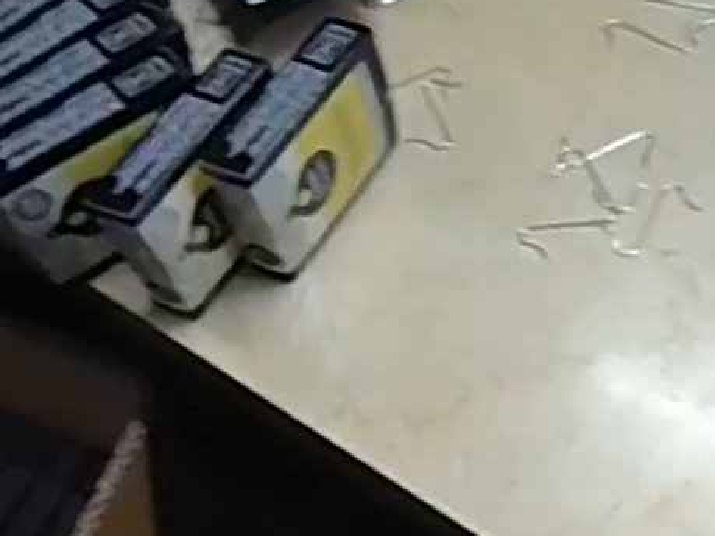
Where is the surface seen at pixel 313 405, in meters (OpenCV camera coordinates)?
(-0.013, 0.044, 0.365)

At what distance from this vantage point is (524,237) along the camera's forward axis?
1.277ft

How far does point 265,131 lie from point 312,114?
16mm

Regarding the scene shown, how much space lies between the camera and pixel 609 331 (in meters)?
0.363

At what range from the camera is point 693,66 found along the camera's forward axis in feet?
1.373

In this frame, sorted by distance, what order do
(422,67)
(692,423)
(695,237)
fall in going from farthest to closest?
(422,67)
(695,237)
(692,423)

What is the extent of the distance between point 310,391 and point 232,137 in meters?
0.084

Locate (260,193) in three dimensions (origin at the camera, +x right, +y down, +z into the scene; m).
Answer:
(-0.029, -0.023, 0.363)

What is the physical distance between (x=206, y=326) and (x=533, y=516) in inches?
5.16

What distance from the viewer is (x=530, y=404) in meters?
0.356

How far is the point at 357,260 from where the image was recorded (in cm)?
39.9

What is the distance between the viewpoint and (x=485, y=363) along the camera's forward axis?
1.207ft

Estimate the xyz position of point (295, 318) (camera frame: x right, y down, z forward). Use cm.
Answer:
(-2.0, 1.7, 39.0)

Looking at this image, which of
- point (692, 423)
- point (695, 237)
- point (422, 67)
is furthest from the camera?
point (422, 67)

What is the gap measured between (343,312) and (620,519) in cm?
11.9

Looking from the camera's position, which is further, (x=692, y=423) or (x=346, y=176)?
(x=346, y=176)

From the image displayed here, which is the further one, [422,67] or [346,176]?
[422,67]

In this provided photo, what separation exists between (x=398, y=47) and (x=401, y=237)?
8.8cm

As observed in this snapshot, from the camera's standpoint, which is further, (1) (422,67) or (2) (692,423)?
(1) (422,67)

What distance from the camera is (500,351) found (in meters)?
0.369

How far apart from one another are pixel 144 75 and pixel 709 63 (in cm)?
20.5

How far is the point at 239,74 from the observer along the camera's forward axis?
1.245 feet

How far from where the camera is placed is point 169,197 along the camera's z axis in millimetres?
364
